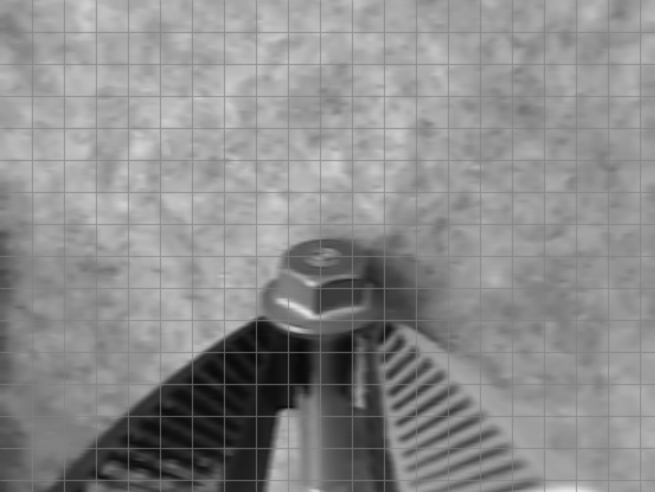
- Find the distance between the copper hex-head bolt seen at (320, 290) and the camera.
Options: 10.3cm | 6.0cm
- 10.3cm
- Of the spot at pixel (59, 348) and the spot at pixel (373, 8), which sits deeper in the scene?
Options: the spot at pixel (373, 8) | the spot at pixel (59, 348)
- the spot at pixel (59, 348)
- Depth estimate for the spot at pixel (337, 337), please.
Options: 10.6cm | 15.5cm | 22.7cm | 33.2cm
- 10.6cm
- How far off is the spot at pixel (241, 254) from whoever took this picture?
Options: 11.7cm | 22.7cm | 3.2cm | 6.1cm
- 11.7cm
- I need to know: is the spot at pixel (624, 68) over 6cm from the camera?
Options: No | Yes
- Yes
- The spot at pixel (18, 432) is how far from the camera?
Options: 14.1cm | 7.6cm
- 14.1cm
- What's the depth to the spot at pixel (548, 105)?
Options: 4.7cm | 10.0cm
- 10.0cm
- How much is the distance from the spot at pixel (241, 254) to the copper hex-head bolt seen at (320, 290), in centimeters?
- 2.1cm
